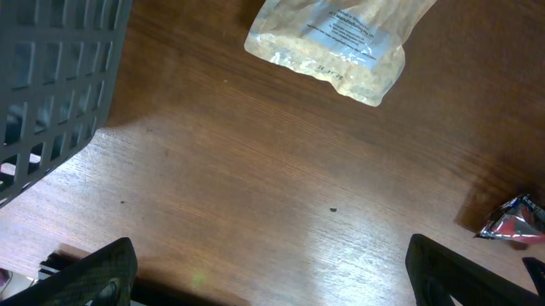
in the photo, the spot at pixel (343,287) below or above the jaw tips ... below
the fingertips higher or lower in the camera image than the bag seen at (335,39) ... lower
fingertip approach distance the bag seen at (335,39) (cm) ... 18.4
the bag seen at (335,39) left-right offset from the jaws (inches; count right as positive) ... 2.1
